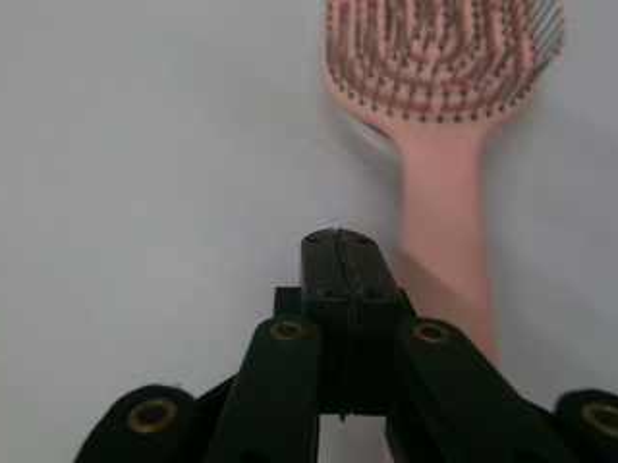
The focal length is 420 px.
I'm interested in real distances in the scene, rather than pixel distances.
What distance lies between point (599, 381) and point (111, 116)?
179 millimetres

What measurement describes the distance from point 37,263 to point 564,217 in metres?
0.17

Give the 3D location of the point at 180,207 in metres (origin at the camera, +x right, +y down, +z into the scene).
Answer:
(-0.044, -0.008, 0.142)

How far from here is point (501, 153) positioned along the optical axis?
0.454 feet

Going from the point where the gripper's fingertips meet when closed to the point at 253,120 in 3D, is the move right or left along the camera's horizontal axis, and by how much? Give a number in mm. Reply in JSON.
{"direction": "left", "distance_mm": 24}

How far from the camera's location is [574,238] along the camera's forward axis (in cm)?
13.0

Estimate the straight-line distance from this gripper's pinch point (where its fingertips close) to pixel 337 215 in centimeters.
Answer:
2.7

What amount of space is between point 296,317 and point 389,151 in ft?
0.28

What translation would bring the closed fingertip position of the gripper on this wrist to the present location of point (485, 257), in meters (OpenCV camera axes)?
(0.042, 0.000, 0.000)

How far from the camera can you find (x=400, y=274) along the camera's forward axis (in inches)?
3.67

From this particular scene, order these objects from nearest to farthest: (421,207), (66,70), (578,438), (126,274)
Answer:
(578,438), (421,207), (126,274), (66,70)

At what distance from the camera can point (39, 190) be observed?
147 millimetres

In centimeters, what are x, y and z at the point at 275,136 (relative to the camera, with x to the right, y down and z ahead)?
(-1.2, -3.3, 14.6)

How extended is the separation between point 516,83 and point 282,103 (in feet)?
0.24

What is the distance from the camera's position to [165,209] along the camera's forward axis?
0.465 feet

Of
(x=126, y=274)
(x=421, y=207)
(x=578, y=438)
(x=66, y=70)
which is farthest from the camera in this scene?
(x=66, y=70)

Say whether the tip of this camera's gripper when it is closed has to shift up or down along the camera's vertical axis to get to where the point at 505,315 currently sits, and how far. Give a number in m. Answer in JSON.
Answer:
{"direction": "down", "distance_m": 0.018}

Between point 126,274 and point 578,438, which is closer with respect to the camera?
point 578,438

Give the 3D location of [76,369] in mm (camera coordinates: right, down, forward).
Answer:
(-74, 44, 130)

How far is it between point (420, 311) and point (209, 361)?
69mm

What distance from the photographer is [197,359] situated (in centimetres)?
12.8

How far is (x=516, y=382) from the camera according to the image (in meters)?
0.12

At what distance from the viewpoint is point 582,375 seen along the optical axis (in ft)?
0.39

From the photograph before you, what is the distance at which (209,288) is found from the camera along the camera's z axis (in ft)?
0.44

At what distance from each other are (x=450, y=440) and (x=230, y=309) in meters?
0.09

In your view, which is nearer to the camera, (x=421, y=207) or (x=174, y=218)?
(x=421, y=207)
